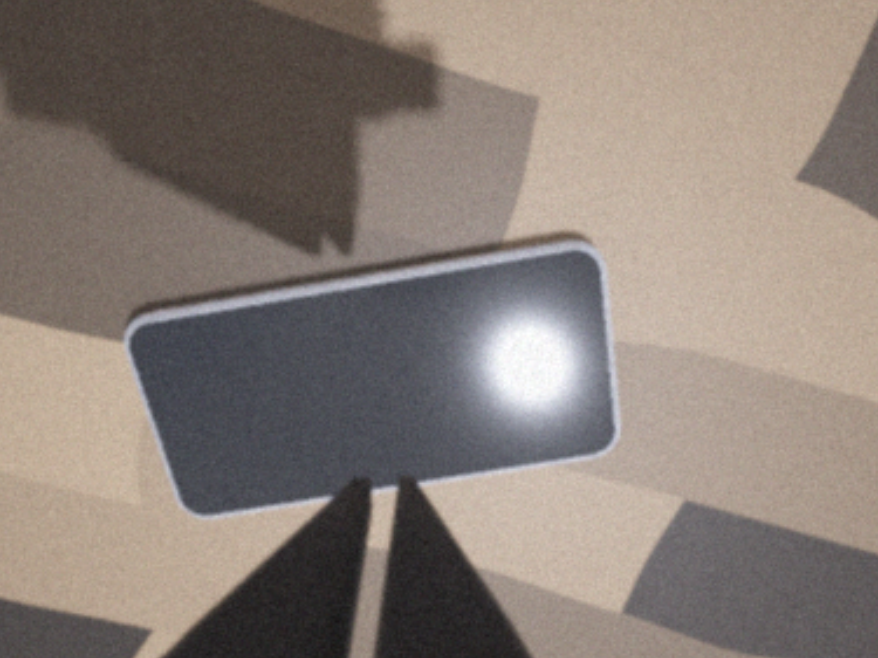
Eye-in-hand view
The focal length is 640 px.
You're trying to reach point (635, 99). Move left or right? Tell me briefly. -> Point (635, 99)? right.
How far into the scene is the phone located at (382, 378), counting from the camera, in centimetres? Tell me briefly. -> 19 cm, roughly.
Please estimate the fingertips' distance from point (401, 343). Use centimetres. Answer in a sentence. -> The fingertips are 8 cm from point (401, 343).
